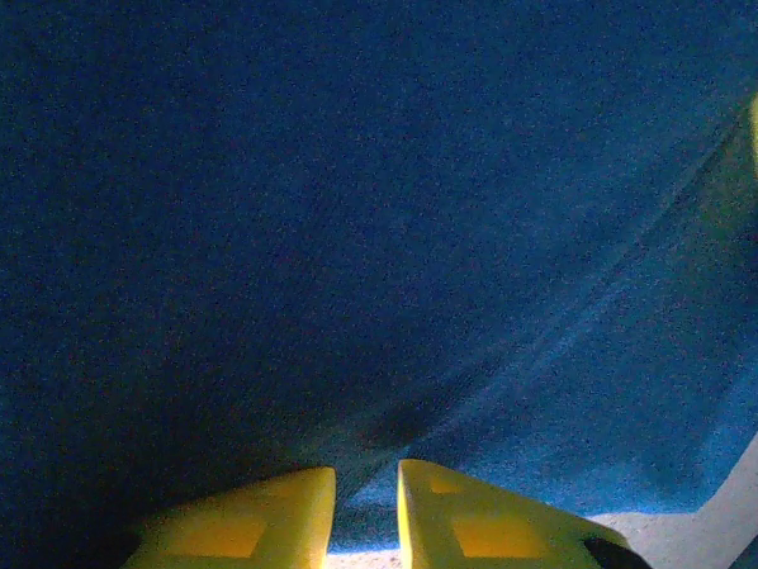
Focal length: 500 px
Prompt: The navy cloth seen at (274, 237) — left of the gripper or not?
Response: yes

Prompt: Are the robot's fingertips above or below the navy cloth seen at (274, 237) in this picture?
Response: below

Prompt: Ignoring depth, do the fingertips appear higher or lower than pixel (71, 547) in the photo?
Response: higher

